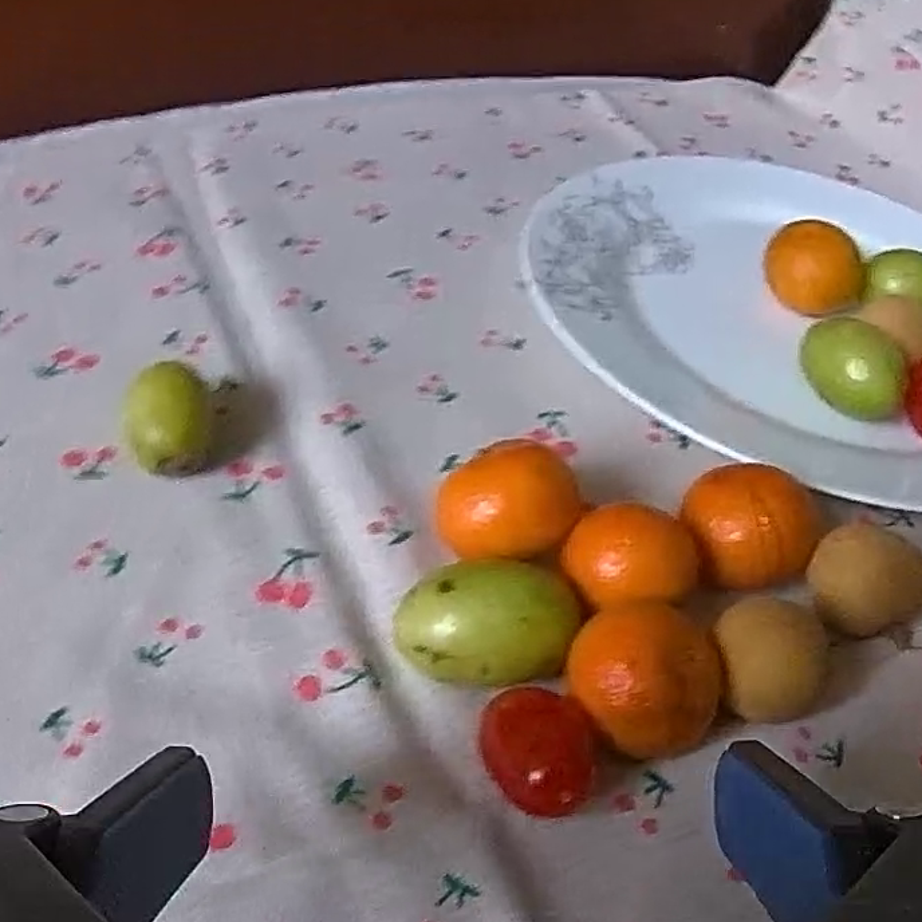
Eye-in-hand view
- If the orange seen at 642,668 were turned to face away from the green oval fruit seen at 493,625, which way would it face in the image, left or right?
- Right.
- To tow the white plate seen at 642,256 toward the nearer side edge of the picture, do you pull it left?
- No.
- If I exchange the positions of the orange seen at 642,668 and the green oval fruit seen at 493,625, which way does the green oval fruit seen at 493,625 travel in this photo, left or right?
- Right.
